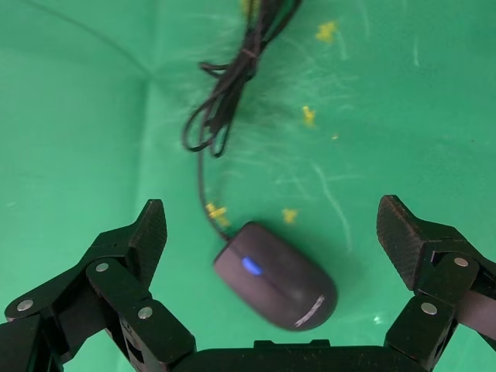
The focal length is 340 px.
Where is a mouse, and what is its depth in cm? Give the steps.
Location: (276, 274)
Edge pixels: (254, 310), (300, 252)
Apparent size = √((300 - 254)² + (310 - 252)²) = 74 px
Physical size ≈ 5.7 cm
Distance from the camera = focal length · physical size / apparent size = 340 · 5.7 / 74 = 26.2 cm
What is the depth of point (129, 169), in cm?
23.3
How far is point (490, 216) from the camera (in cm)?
29.0
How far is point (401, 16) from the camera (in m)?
0.23
